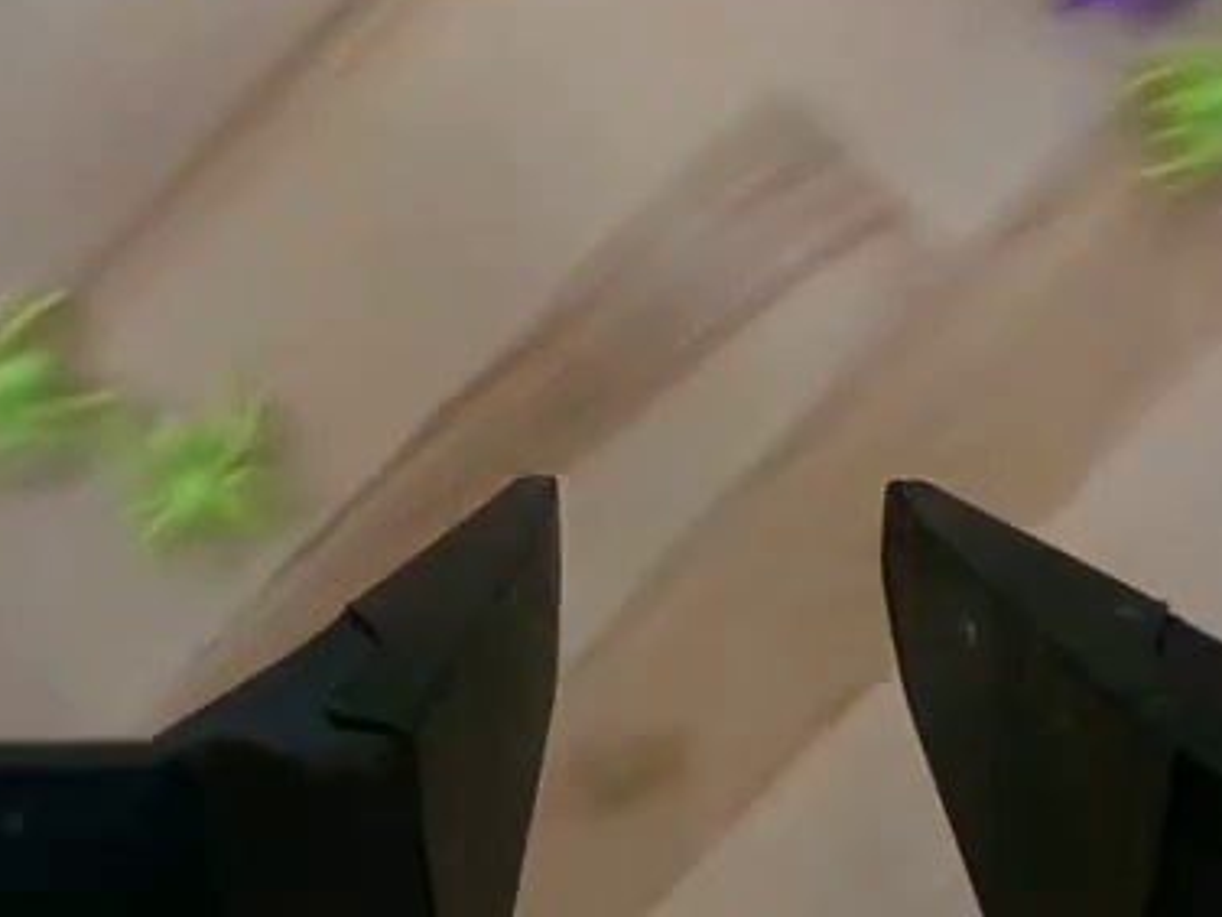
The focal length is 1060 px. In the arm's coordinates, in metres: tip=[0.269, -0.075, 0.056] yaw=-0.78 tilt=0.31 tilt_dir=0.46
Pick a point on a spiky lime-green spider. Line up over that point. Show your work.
Spiky lime-green spider: at (206, 489)
Spot straight below the gripper: (652, 436)
Offset right in the image ≈ -0.072 m
Offset up in the image ≈ -0.008 m
Image right, in the arm's axes = (cos(yaw), sin(yaw)) = (cos(-0.78), sin(-0.78)) = (0.711, -0.703)
Image up, in the arm's axes = (-sin(yaw), cos(yaw)) = (0.703, 0.711)
Move = offset right × image right + offset up × image up = -0.072 × (0.711, -0.703) + (-0.008) × (0.703, 0.711) = (-0.057, 0.045) m
New position = tip + move = (0.269, -0.075) + (-0.057, 0.045) = (0.212, -0.030) m
Length of the move = √((-0.057)² + 0.045²) = 0.073 m
Lined up before the move (within 0.02 m)? 0.073 ≥ 0.02, so no
